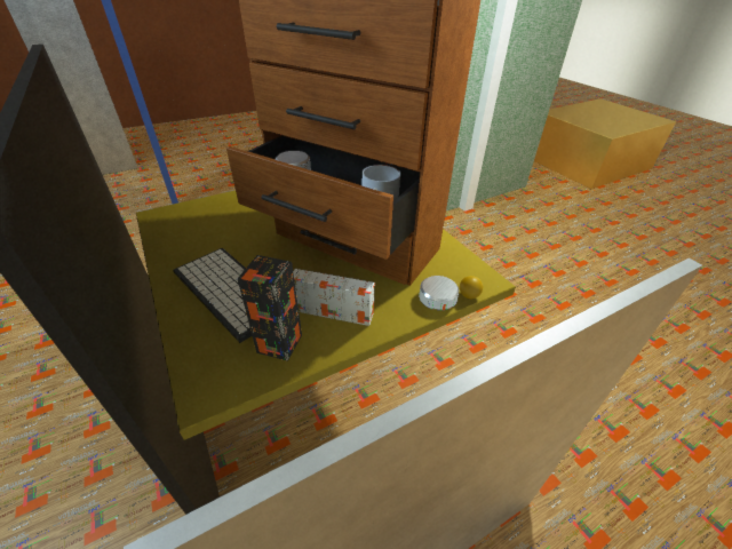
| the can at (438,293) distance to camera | 84.9cm |
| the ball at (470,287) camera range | 85.4cm |
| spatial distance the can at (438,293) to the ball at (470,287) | 7.2cm |
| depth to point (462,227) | 231.6cm |
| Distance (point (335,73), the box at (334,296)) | 42.0cm |
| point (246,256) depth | 99.7cm |
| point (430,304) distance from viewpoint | 85.0cm |
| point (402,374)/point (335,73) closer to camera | point (335,73) |
